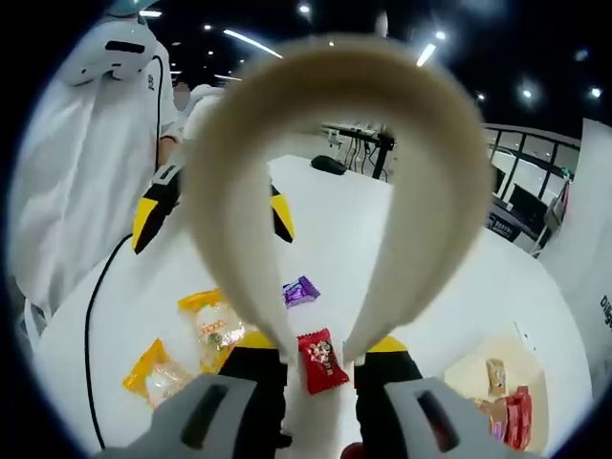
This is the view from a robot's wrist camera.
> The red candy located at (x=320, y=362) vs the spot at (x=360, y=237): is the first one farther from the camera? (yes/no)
No.
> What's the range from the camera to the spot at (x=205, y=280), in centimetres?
~16.3 cm.
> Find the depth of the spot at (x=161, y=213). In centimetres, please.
~16.2 cm.
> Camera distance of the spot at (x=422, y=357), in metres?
~0.140 m.
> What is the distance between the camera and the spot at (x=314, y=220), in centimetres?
~29.4 cm.
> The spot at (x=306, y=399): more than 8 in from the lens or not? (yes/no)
No.
